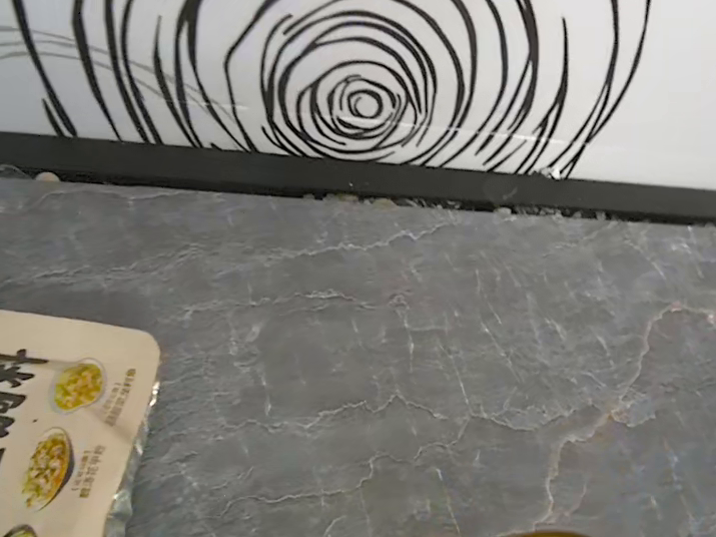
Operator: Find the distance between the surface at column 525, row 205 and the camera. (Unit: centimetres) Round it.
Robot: Looking through the camera, the surface at column 525, row 205 is about 41 cm away.
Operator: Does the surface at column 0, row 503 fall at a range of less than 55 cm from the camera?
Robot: Yes
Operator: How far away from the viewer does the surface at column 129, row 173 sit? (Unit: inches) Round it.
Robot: The camera is separated from the surface at column 129, row 173 by 15 in.
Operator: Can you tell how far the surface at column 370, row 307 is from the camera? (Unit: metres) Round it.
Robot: In this image, the depth of the surface at column 370, row 307 is roughly 0.35 m.
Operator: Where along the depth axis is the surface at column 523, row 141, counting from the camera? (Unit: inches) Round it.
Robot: The estimated depth of the surface at column 523, row 141 from the camera is 16 in.
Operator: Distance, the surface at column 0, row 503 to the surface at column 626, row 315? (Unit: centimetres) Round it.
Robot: Going straight from the surface at column 0, row 503 to the surface at column 626, row 315 covers 31 cm.
